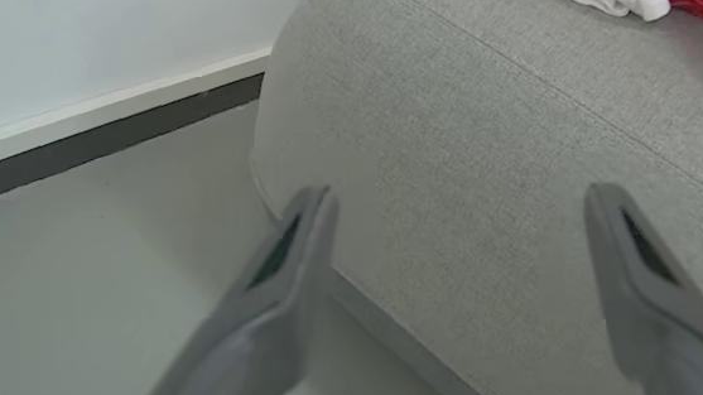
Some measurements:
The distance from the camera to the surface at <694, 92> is 334 millimeters.
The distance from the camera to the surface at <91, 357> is 521 millimeters.
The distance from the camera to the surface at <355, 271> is 476 millimeters.
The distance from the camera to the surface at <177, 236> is 627 millimeters.
